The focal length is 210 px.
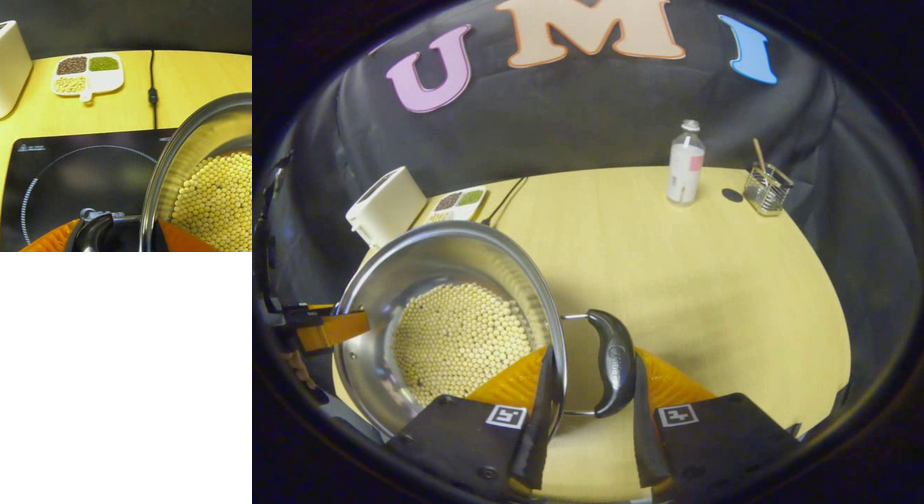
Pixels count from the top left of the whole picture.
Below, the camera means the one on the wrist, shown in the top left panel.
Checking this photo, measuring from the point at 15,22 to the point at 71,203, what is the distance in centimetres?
44.5

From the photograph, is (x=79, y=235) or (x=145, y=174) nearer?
(x=79, y=235)

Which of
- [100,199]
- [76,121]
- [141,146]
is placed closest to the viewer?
[100,199]

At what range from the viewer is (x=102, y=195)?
9.03 inches

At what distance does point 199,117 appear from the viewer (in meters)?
0.160

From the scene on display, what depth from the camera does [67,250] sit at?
0.088m

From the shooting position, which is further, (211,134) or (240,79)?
(240,79)

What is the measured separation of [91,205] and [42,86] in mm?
344

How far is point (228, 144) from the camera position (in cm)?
20.2

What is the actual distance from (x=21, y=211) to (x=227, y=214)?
23.5 centimetres

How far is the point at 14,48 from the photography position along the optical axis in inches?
14.88

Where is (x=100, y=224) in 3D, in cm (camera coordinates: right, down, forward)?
(-1.6, 7.3, 12.0)

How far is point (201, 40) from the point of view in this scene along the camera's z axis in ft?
1.665

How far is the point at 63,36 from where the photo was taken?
477 mm

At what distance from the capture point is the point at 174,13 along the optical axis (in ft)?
1.428

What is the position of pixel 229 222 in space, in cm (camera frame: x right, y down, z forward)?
(10.0, 10.3, 15.8)

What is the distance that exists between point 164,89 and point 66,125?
0.221 metres
